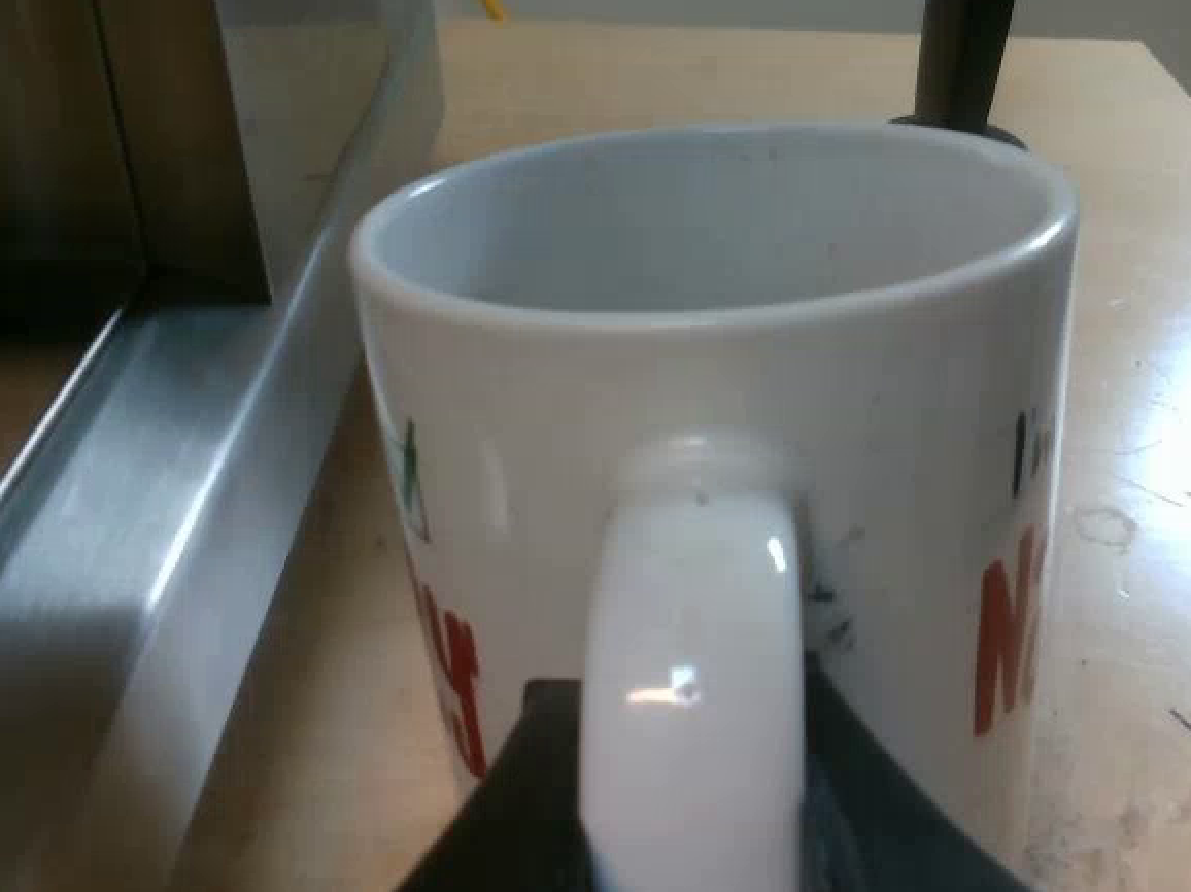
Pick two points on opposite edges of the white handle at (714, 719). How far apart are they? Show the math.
Real size ~ 1.6 cm
Opposite edges: (580, 719), (804, 719)
Size in the image = 804 - 580 = 224 px
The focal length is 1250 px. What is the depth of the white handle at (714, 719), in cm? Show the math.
Distance = focal length * real size / size in the image = 1250 * 1.6 / 224 = 8.9 cm
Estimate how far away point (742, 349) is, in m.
0.117
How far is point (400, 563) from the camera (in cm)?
23.8
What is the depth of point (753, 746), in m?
0.087
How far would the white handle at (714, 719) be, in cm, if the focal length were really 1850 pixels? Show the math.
Distance = focal length * real size / size in the image = 1850 * 1.6 / 224 = 13.2 cm
